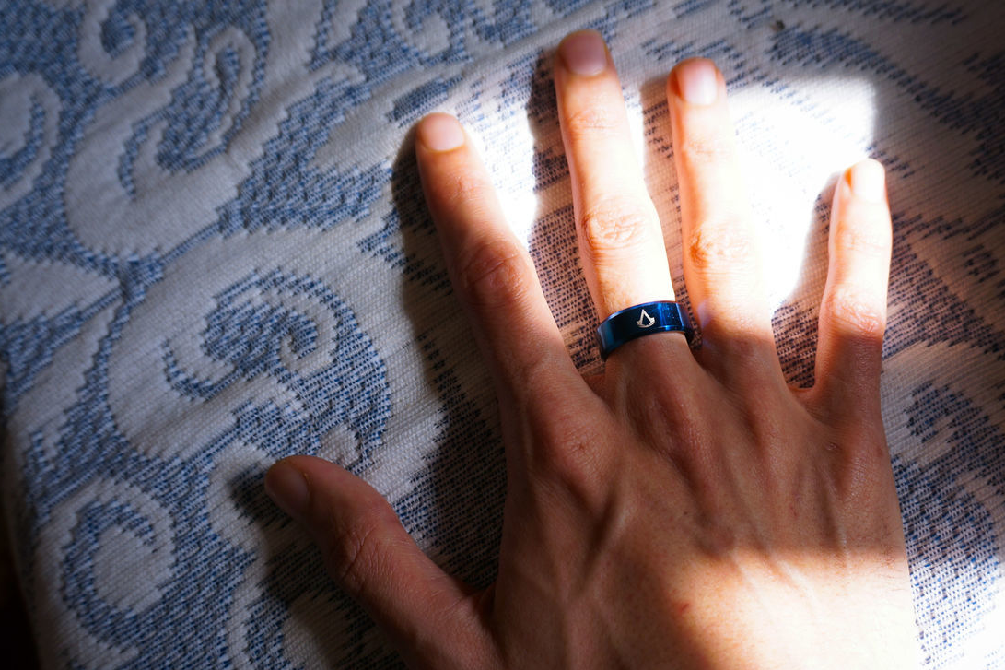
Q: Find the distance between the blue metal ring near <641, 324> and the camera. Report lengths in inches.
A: Depth: 7.8in.
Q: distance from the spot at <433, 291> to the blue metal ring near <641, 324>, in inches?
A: Roughly 2.1in.
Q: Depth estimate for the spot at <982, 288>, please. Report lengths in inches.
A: It's about 8.2in away.
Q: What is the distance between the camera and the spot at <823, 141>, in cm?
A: I'd say 21.3cm.
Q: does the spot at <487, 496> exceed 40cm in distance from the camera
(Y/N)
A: N.
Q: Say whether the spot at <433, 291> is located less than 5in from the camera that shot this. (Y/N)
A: N.
